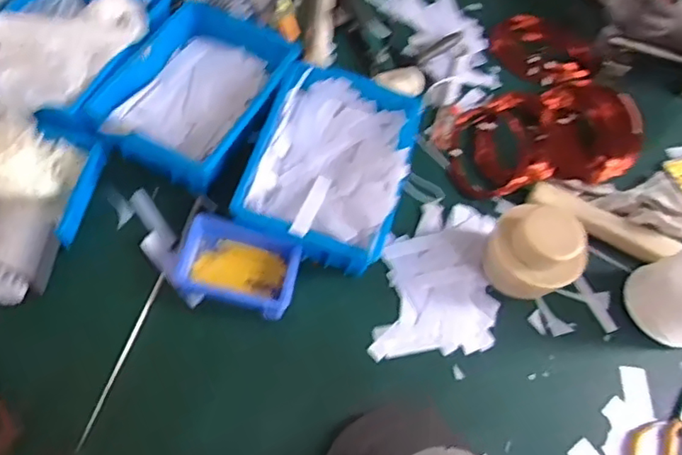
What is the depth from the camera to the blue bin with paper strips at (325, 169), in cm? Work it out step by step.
Edge pixels: (374, 80), (304, 258)
Actual size parallel to the image plane ≈ 27.1 cm
Size in the image = √((374 - 304)² + (258 - 80)²) = 191 px
Focal length ≈ 560 px
Distance = focal length × actual size / size in the image = 560 × 27.1 / 191 = 79.5 cm
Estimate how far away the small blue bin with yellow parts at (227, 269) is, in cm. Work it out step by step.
Edge pixels: (177, 254), (295, 285)
Actual size parallel to the image plane ≈ 15.9 cm
Size in the image = √((295 - 177)² + (285 - 254)²) = 122 px
Distance = focal length × actual size / size in the image = 560 × 15.9 / 122 = 73.0 cm
